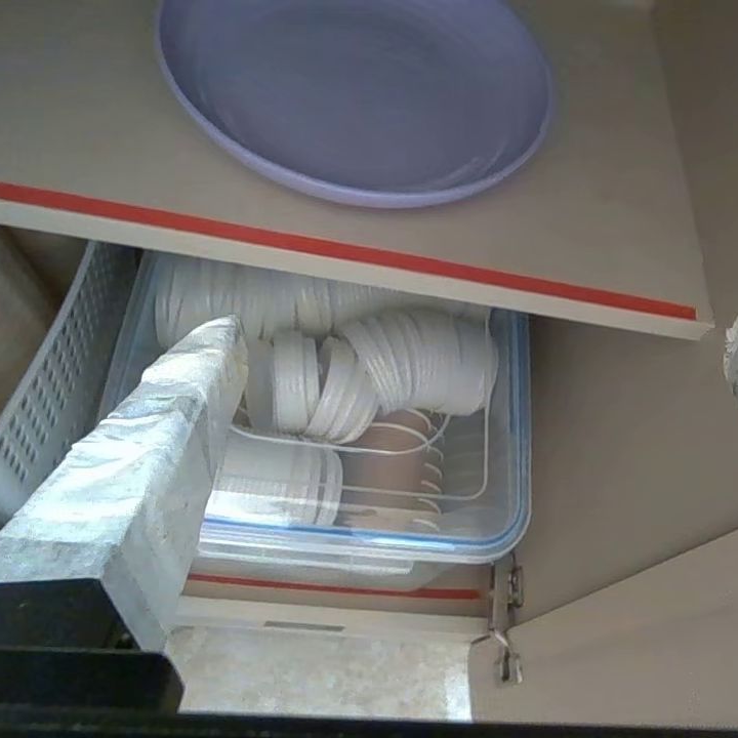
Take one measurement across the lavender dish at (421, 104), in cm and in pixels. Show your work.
True size ≈ 18.8 cm
Opposite edges: (182, 104), (554, 104)
Size in the image = 554 - 182 = 372 px
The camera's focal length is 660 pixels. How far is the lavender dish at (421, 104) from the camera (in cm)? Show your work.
Depth = focal length * true size / size in the image = 660 * 18.8 / 372 = 33.4 cm
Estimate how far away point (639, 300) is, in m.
0.33
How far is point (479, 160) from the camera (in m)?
0.34
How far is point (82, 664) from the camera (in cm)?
6.2
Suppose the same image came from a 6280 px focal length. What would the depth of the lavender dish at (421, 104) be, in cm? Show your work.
Depth = focal length * true size / size in the image = 6280 * 18.8 / 372 = 317.4 cm
